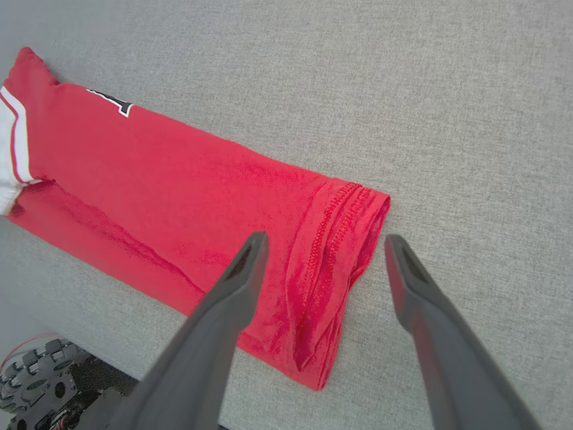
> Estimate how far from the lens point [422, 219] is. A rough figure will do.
18 centimetres
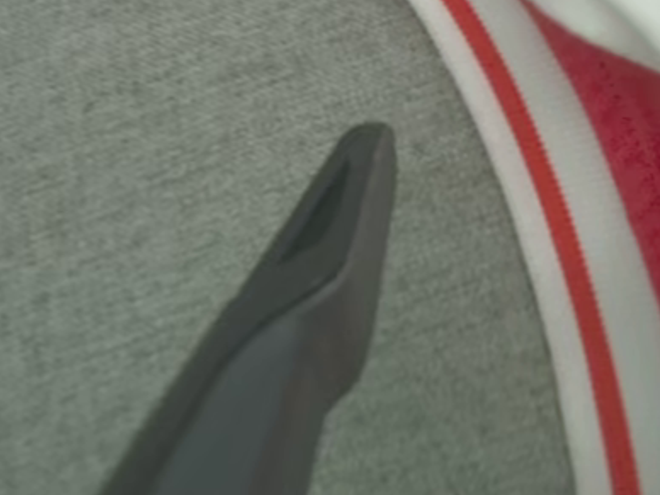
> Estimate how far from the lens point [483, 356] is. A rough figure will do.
12 centimetres
